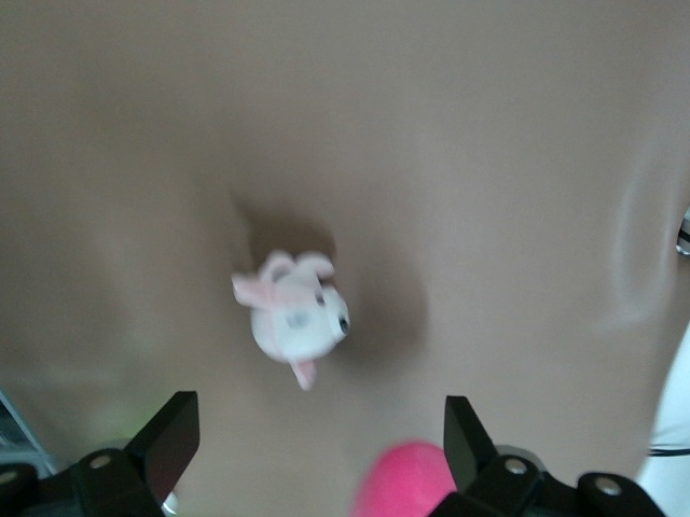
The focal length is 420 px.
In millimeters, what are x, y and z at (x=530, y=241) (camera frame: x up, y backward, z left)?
(28, -551, -242)

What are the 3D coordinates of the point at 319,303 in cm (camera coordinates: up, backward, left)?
(-4.8, -50.5, 3.4)

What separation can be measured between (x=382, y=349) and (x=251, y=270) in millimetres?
237

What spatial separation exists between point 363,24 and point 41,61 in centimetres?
38.1

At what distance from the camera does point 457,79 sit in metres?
0.466

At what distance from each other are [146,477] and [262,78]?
1.501ft

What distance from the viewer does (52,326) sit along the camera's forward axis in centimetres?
68.8

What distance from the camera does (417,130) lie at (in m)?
0.497

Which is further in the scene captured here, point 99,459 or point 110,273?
point 110,273

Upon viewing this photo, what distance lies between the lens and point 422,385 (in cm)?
69.0

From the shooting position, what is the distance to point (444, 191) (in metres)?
0.530

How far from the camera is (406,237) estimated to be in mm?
564

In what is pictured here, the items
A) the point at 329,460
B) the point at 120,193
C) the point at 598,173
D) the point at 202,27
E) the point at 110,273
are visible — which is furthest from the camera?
the point at 329,460

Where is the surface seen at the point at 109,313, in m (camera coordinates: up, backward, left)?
(-0.082, -0.665, 0.383)

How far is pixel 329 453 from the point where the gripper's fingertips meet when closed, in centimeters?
69.8

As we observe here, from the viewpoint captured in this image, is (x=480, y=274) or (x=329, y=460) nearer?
(x=480, y=274)

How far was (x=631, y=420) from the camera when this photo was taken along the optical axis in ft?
2.250

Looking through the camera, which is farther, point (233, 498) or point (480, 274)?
point (233, 498)

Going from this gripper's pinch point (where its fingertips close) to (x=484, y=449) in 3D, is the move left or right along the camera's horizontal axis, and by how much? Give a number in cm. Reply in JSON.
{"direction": "right", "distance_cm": 4.8}

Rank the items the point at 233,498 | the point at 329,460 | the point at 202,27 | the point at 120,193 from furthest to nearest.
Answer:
the point at 233,498, the point at 329,460, the point at 120,193, the point at 202,27

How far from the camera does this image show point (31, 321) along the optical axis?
686 millimetres

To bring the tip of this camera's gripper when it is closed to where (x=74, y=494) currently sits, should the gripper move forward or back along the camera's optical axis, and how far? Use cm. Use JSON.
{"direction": "back", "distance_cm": 6.8}

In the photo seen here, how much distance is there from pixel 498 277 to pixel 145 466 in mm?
536

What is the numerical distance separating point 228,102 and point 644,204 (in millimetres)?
526

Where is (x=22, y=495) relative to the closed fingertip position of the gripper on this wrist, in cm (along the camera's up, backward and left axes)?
(0.8, 6.8, 6.5)

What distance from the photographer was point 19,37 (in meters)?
0.477

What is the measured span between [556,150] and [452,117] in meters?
0.132
